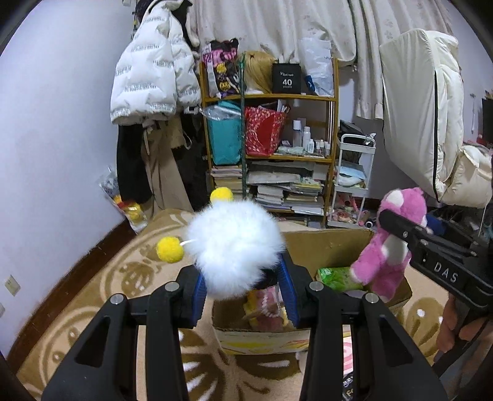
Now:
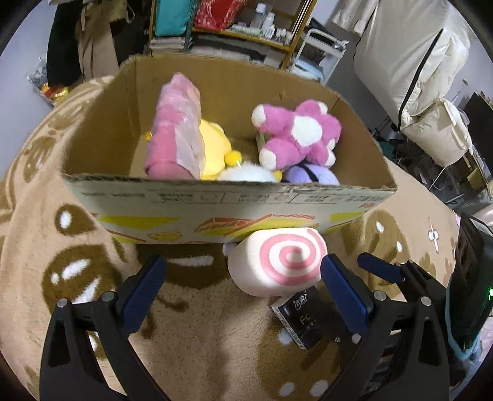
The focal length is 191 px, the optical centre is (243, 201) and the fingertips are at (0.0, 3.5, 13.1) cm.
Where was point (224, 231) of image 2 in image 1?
[297, 345]
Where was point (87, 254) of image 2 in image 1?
[198, 359]
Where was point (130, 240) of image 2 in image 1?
[235, 352]
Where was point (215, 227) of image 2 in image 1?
[292, 344]
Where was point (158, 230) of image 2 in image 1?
[259, 348]
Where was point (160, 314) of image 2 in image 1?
[250, 395]
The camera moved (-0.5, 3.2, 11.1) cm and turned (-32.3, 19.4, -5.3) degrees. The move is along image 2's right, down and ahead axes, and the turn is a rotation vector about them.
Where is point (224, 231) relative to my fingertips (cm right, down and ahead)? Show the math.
Same point in image 1: (297, 345)
Lens distortion: too large to triangulate
Estimated depth ≈ 14.2 cm
Right of the camera = (x − centre x) × depth / focal length = (224 − 243) × 14.2 / 191 = -1.4 cm
Down from the camera = (y − centre y) × depth / focal length = (231 − 201) × 14.2 / 191 = 2.2 cm
Offset = (right, down, depth) − fingertips = (-1.4, 2.2, 14.2) − (0.0, 3.5, 13.1) = (-1.4, -1.3, 1.1) cm
Between the fingers? maybe
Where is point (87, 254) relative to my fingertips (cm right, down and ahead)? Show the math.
Same point in image 1: (198, 359)
Lens distortion: too large to triangulate
Estimated depth ≈ 13.0 cm
Right of the camera ≈ -14.9 cm
Down from the camera ≈ 5.1 cm
Offset = (right, down, depth) − fingertips = (-14.9, 5.1, 13.0) − (0.0, 3.5, 13.1) = (-14.9, 1.6, -0.1) cm
Between the fingers? no
